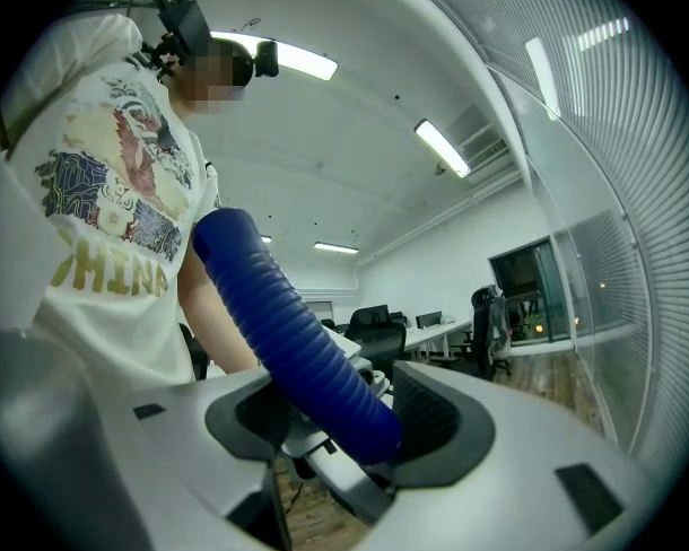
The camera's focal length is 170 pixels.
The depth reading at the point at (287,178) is 2.9 m.
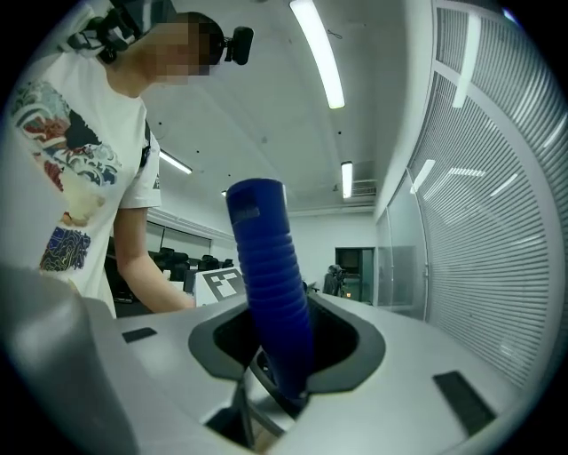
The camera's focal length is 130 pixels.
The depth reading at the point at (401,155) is 1.4 m.
